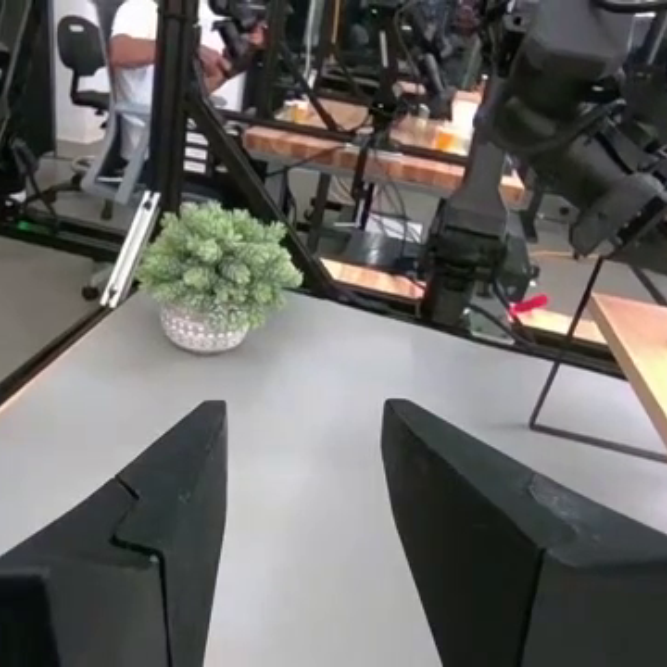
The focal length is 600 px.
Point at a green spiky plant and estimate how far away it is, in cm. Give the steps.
Location: (213, 269)
Endpoints: (153, 239), (294, 289)
Size in the image = sqrt((294 - 153)^2 + (289 - 239)^2) = 150 px
Physical size: about 14.7 cm
Depth = focal length * physical size / size in the image = 600 * 14.7 / 150 = 58.8 cm
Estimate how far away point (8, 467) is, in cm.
44.1
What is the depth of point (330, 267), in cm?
84.7
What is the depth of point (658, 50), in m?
0.386
